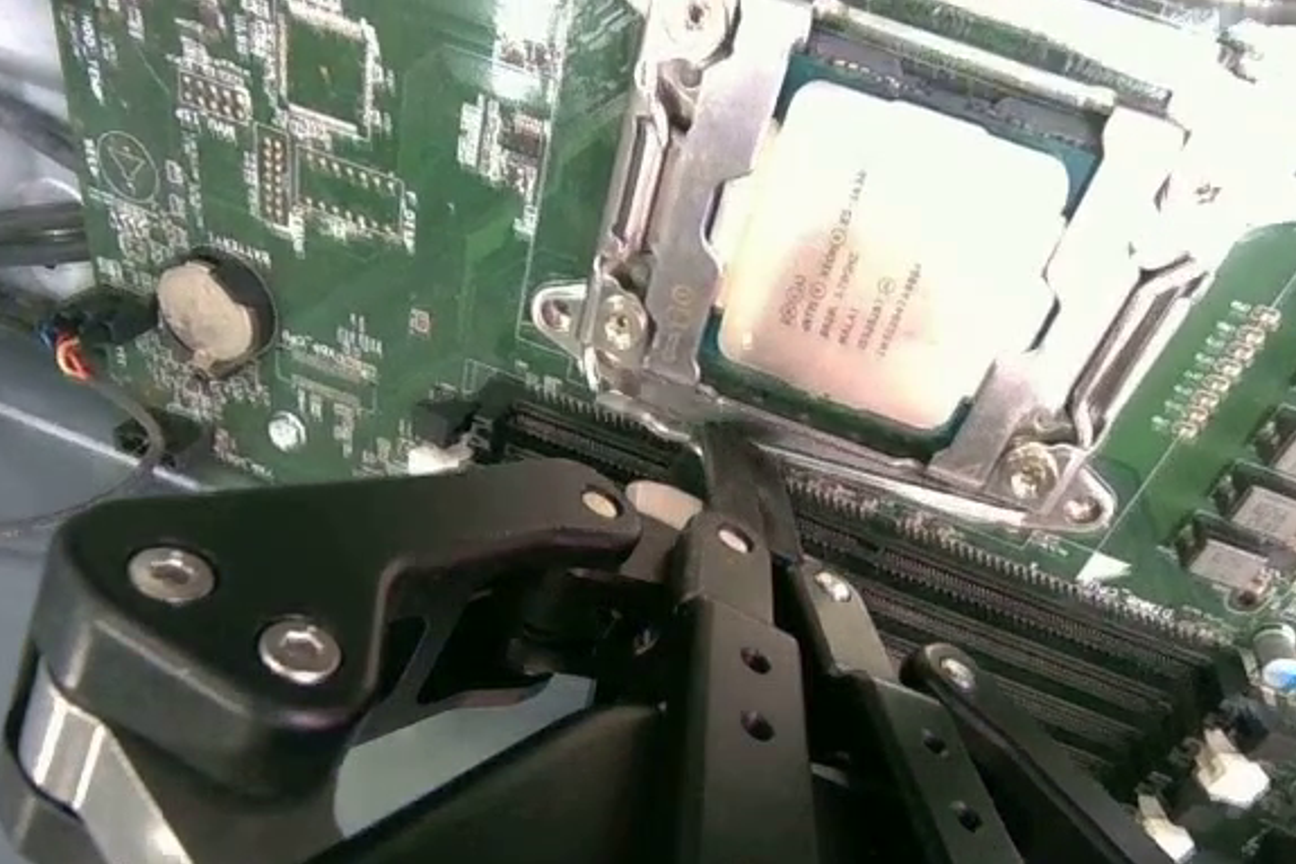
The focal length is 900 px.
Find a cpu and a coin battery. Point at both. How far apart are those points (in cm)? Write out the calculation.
Cpu: at (920, 260), depth ≈ 12.7 cm
Coin battery: at (215, 312), depth ≈ 16.9 cm
Gap in the image plane ≈ 12.2 cm
Depth gap = 16.9 − 12.7 = 4.2 cm
Total distance = √(gap in the image plane² + depth gap²) = √(12.2² + 4.2²) = 12.9 cm
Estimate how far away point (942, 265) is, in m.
0.126
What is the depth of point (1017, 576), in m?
0.160
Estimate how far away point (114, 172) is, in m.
0.165
